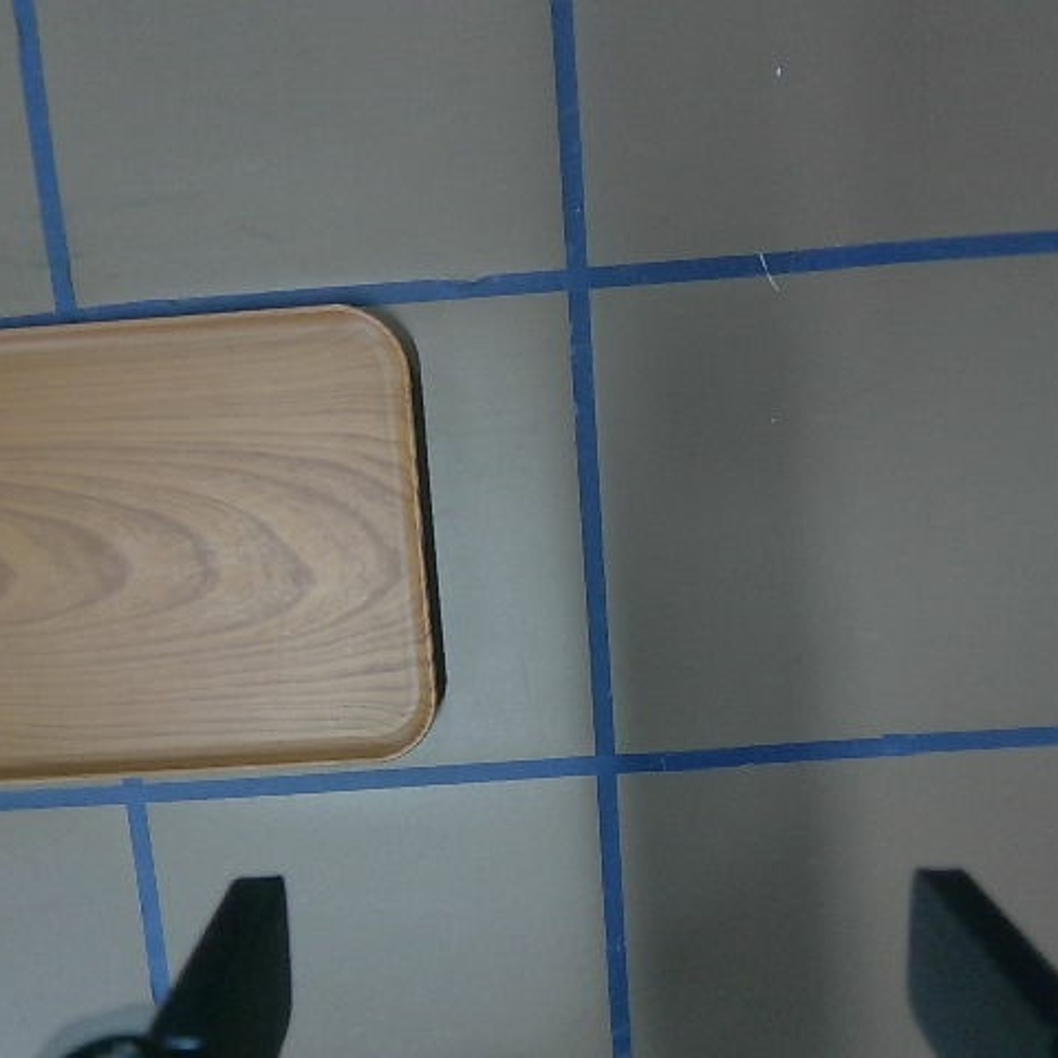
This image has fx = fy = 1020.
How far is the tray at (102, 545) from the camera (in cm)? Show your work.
Actual size: about 22.0 cm
Edge pixels: (99, 325), (128, 769)
Apparent size = sqrt((128 - 99)^2 + (769 - 325)^2) = 445 px
Distance from the camera = focal length * actual size / apparent size = 1020 * 22.0 / 445 = 50.4 cm
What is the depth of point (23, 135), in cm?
46.5
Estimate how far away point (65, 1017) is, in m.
0.540
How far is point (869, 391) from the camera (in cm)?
47.7
